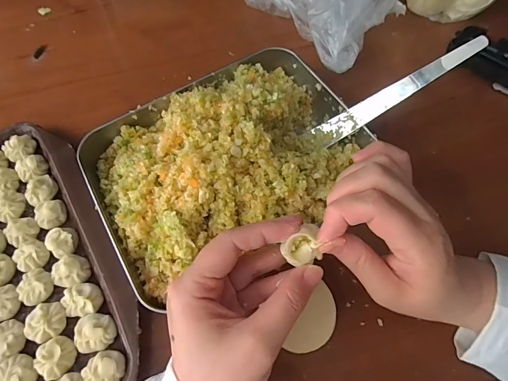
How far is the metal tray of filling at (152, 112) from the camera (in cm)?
33.0
